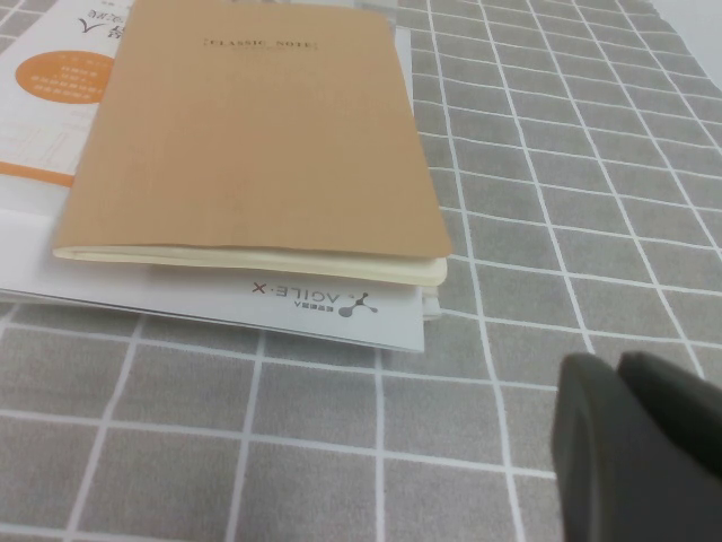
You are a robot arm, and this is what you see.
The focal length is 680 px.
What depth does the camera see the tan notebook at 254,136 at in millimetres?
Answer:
289 millimeters
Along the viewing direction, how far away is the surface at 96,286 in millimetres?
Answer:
252 millimeters
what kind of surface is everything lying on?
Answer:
it's a grey fabric-like surface with a grid of white lines.
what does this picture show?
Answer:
a tan notebook lies on top of some white printed booklets or papers on a grey cloth with a white grid, with part of a dark gripper at the lower right.
